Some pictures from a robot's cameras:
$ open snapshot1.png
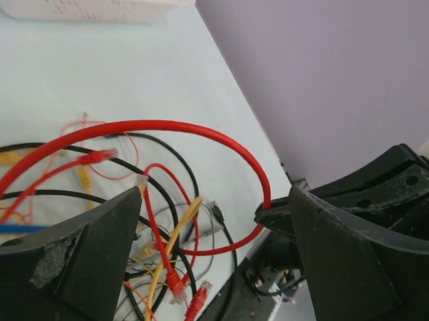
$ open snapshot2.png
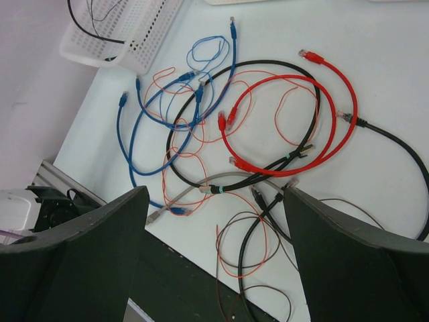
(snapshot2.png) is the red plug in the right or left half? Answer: right
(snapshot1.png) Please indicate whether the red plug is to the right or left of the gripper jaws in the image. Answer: left
